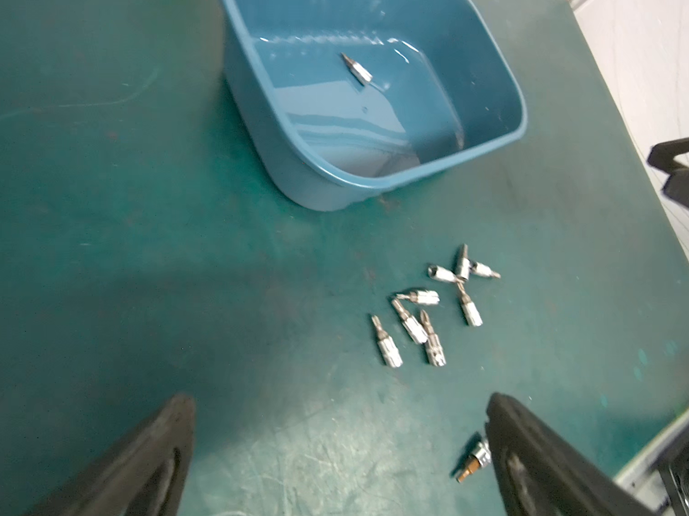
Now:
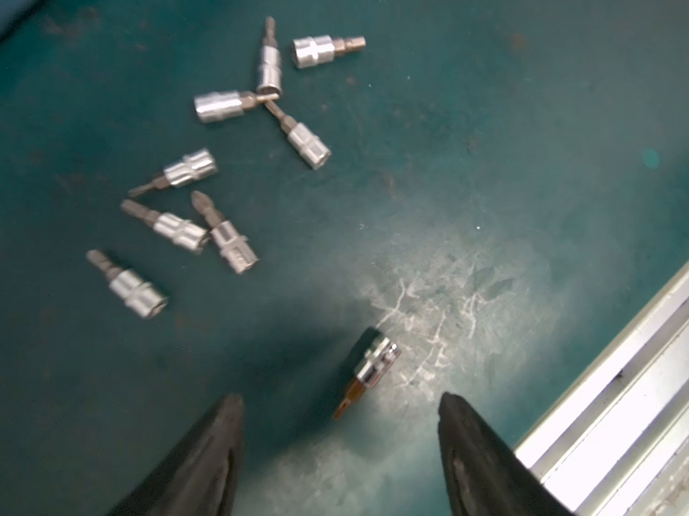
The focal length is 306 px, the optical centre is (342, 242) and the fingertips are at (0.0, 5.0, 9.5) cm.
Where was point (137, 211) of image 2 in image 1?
[398, 308]
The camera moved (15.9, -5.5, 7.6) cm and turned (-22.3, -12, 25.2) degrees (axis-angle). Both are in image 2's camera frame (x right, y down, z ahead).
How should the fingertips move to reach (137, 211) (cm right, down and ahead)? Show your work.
Same point in image 1: (398, 308)
Lens distortion: small
Corrected for the turn = (398, 308) rotated by (22.3, 12, -25.2) degrees = (465, 143)
Shift in x = 465 - 137 = 328 px
Pixels from centre = 465 - 342 = 123 px
Depth = (focal length × move right - pixels from centre × move ahead) / shift = (306 × 15.9 - 123 × 7.6) / 328 = (4865.4 - 934.8) / 328 = 3930.6 / 328 = 12.0 cm
Right of the camera = (x - centre x) × depth / focal length = (137 - 342) × 12.0 / 306 = -8.0 cm
Down from the camera = (y - centre y) × depth / focal length = (211 - 242) × 12.0 / 306 = -1.2 cm
Offset = (right, down, depth) - fingertips = (-8.0, -1.2, 12.0) - (0.0, 5.0, 9.5) = (-8.0, -6.2, 2.5) cm
Between the fingers? no
